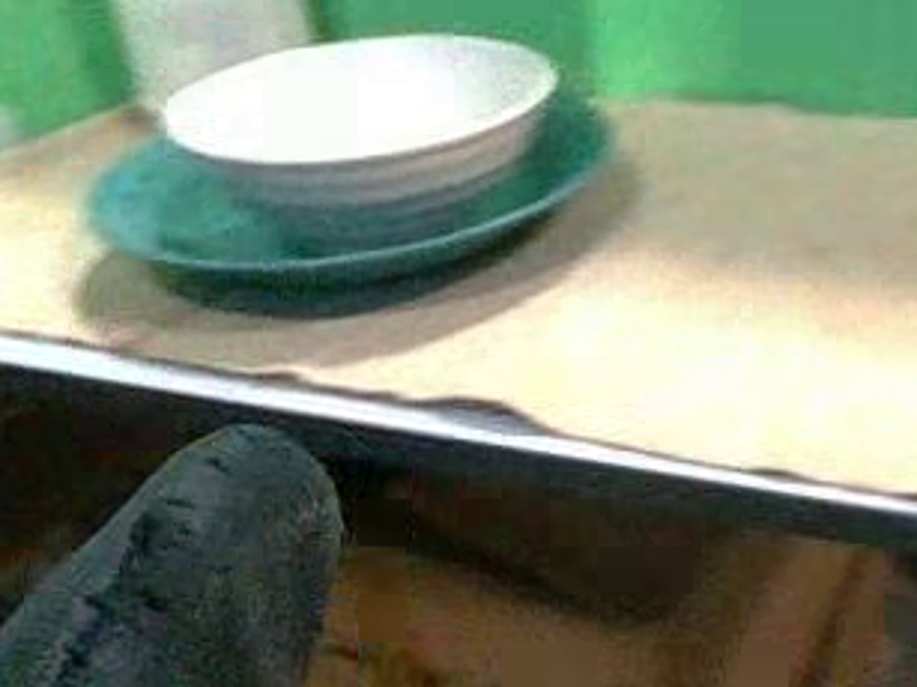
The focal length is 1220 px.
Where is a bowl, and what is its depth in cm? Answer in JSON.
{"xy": [383, 120], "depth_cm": 53.6}
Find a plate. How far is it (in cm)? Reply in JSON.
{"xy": [162, 210], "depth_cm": 51.5}
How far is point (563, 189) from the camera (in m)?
0.47
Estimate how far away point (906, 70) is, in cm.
58.4
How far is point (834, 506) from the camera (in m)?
0.34
